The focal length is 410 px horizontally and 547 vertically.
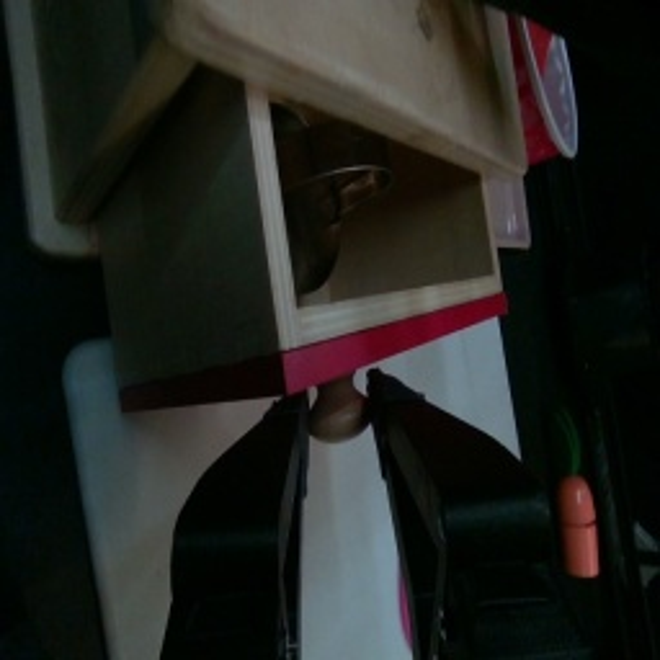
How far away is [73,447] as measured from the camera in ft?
0.42

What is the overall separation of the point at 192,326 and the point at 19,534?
0.07 meters

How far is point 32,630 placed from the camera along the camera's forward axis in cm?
11.7

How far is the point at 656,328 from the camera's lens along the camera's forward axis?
43.8 centimetres

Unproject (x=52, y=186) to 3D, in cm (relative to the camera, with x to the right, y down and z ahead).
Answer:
(-8.7, -3.4, 12.5)

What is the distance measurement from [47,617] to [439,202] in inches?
6.93

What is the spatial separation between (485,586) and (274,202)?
69 millimetres

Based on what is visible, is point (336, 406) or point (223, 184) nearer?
point (223, 184)

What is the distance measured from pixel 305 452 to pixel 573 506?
408 millimetres

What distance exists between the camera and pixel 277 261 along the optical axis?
0.282 ft

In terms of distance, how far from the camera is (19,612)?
0.379ft

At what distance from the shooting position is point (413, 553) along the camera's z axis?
0.11 m

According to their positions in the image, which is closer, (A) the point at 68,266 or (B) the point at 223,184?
(B) the point at 223,184

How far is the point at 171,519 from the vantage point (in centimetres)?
14.6

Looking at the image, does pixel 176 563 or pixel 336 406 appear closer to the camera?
pixel 176 563

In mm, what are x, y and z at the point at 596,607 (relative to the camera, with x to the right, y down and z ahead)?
(341, 264, 509)

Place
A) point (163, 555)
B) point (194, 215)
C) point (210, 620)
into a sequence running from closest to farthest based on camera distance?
point (210, 620) < point (194, 215) < point (163, 555)

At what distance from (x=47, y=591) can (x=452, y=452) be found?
0.12m

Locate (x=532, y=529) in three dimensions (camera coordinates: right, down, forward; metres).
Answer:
(0.037, 0.027, 0.072)

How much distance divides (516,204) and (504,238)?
5.8 centimetres

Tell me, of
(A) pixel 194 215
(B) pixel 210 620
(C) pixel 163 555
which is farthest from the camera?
(C) pixel 163 555

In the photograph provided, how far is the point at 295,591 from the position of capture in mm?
103

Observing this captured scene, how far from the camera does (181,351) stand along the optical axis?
0.356 ft
